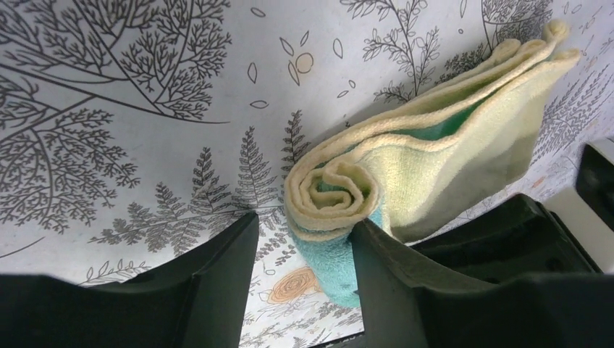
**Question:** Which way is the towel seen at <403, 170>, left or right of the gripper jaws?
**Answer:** right

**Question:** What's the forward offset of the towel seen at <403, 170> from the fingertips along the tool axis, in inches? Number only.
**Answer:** 0.9

